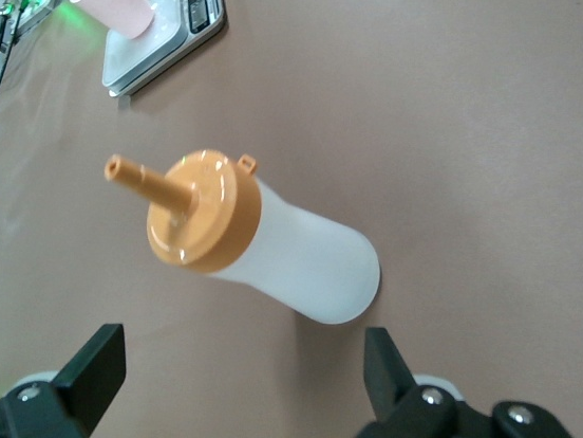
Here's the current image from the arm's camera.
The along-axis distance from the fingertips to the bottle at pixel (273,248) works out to 1.1 inches.
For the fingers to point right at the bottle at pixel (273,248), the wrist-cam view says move up.
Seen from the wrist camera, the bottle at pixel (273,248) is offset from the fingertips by 0.4 inches to the right.
